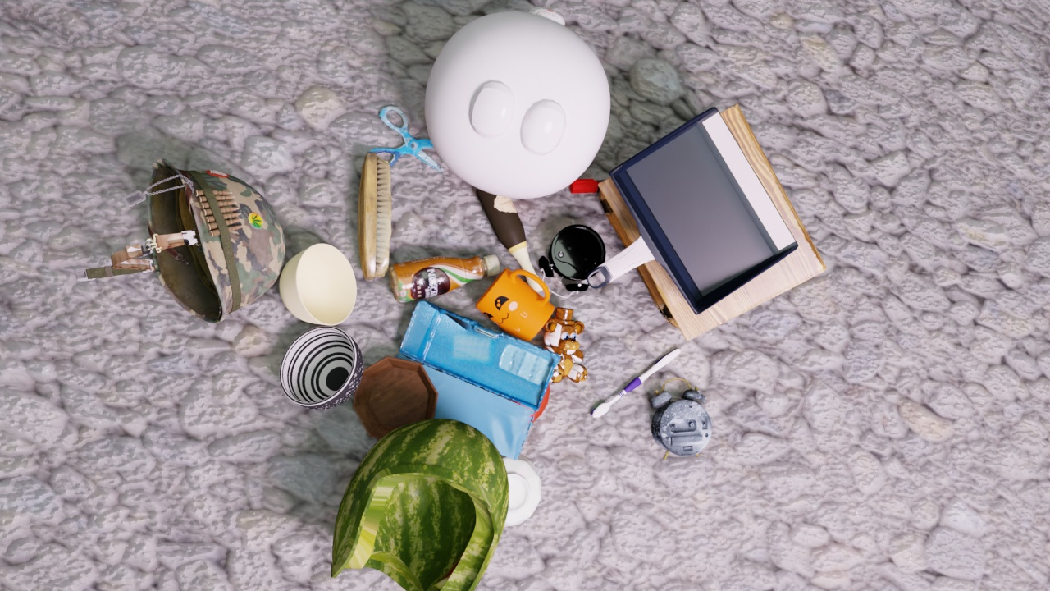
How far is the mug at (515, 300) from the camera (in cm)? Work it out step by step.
Endpoints: (494, 281), (545, 323)
Actual span ≈ 10.1 cm
Span in the image = sqrt((545 - 494)^2 + (323 - 281)^2) = 66 px
Focal length ≈ 750 px
Depth = focal length * actual span / span in the image = 750 * 10.1 / 66 = 114.8 cm
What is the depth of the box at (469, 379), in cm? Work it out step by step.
Endpoints: (399, 352), (540, 409)
Actual span ≈ 22.8 cm
Span in the image = sqrt((540 - 399)^2 + (409 - 352)^2) = 152 px
Depth = focal length * actual span / span in the image = 750 * 22.8 / 152 = 112.5 cm
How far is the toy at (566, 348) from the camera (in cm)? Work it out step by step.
Endpoints: (566, 307), (571, 380)
Actual span ≈ 11.4 cm
Span in the image = sqrt((571 - 566)^2 + (380 - 307)^2) = 73 px
Depth = focal length * actual span / span in the image = 750 * 11.4 / 73 = 117.1 cm
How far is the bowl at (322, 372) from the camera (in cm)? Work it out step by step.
Endpoints: (280, 367), (364, 367)
Actual span ≈ 12.1 cm
Span in the image = 364 - 280 = 84 px
Depth = focal length * actual span / span in the image = 750 * 12.1 / 84 = 108.0 cm
